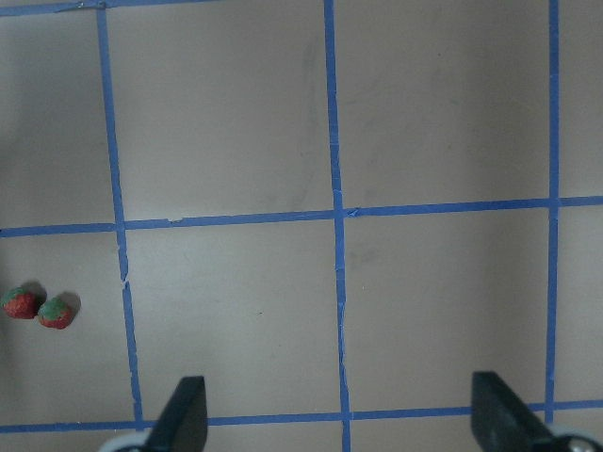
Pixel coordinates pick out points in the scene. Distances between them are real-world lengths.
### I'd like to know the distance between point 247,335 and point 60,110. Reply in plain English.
Measured in 3D, the distance from point 247,335 to point 60,110 is 32.3 cm.

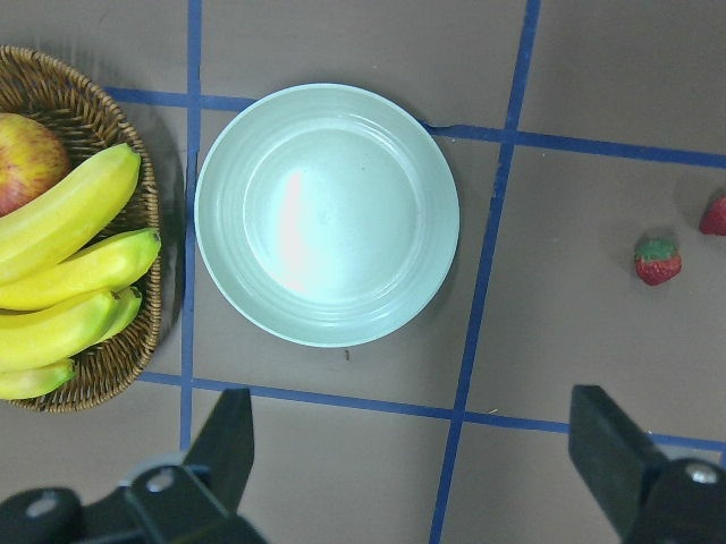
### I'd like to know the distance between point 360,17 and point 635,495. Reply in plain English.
Measured in 3D, the distance from point 360,17 to point 635,495 is 35.8 cm.

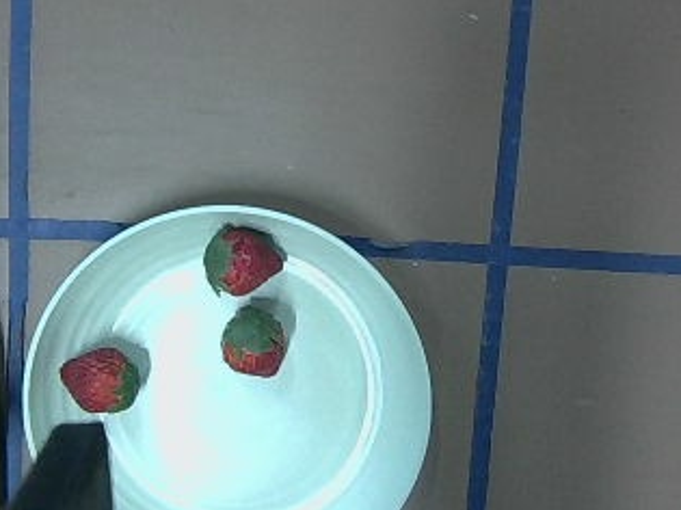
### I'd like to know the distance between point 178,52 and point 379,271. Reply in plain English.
Measured in 3D, the distance from point 178,52 to point 379,271 is 14.5 cm.

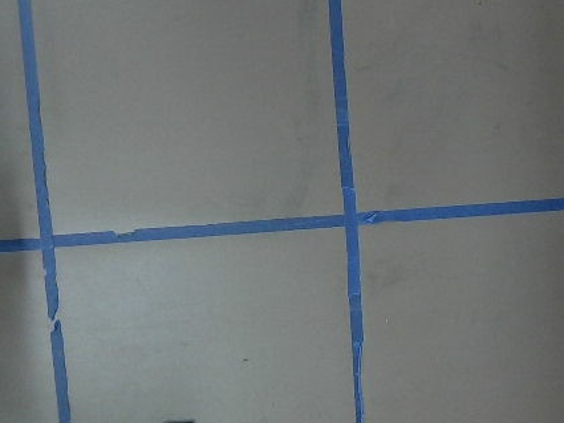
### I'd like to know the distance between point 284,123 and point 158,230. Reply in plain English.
Measured in 3D, the distance from point 284,123 to point 158,230 is 13.2 cm.

